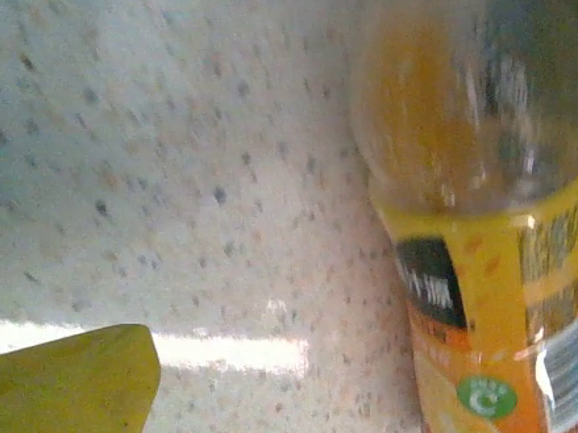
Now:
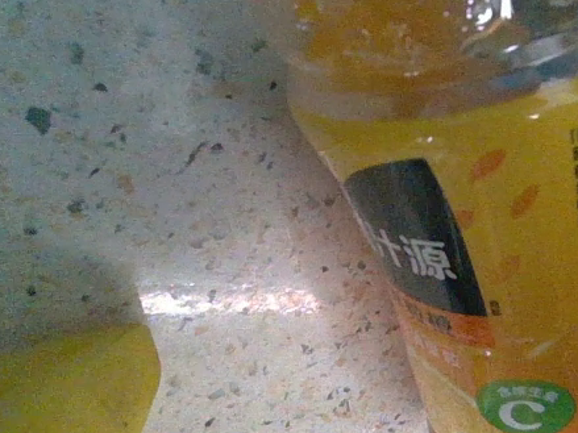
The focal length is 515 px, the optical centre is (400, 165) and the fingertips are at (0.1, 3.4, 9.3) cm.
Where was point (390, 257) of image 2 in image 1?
[415, 289]
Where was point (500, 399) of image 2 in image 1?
[471, 389]
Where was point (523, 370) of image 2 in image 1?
[486, 370]
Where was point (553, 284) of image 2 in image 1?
[506, 316]
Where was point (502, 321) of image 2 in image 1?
[476, 335]
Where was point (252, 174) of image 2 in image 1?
[329, 235]
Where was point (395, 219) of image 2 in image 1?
[423, 264]
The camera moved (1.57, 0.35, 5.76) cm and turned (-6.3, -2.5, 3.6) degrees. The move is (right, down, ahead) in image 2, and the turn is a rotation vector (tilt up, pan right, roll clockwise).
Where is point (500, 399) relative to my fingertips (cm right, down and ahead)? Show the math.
Same point in image 1: (471, 389)
Lens distortion: small
Corrected for the turn = (471, 389) rotated by (6.3, 2.5, -3.6) degrees = (503, 321)
Shift in y = 321 - 399 = -78 px
Pixels from centre = 321 - 165 = 156 px
Depth = (focal length * move down - pixels from centre * move ahead) / shift = (515 * 0.35 - 156 * 5.76) / (-78) = (180.25 - 898.56) / (-78) = -718.31 / (-78) = 9.2 cm
Right of the camera = (x - centre x) * depth / focal length = (500 - 400) * 9.2 / 515 = 1.8 cm
Down from the camera = (y - centre y) * depth / focal length = (399 - 165) * 9.2 / 515 = 4.2 cm
From the fingertips = (right, down, depth) - fingertips = (1.8, 4.2, 9.2) - (0.1, 3.4, 9.3) = (1.7, 0.8, -0.1) cm
Would closing now pinch that exact spot? yes
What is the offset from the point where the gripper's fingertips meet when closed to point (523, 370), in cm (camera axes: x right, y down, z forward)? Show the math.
Same point in image 1: (486, 370)
Lens distortion: small
Corrected for the turn = (486, 370) rotated by (6.3, 2.5, -3.6) degrees = (516, 302)
Shift in y = 302 - 370 = -68 px
Pixels from centre = 302 - 165 = 137 px
Depth = (focal length * move down - pixels from centre * move ahead) / shift = (515 * 0.35 - 137 * 5.76) / (-68) = (180.25 - 789.12) / (-68) = -608.87 / (-68) = 9.0 cm
Right of the camera = (x - centre x) * depth / focal length = (523 - 400) * 9.0 / 515 = 2.1 cm
Down from the camera = (y - centre y) * depth / focal length = (370 - 165) * 9.0 / 515 = 3.6 cm
From the fingertips = (right, down, depth) - fingertips = (2.1, 3.6, 9.0) - (0.1, 3.4, 9.3) = (2.0, 0.2, -0.3) cm
Would closing now pinch that exact spot? maybe
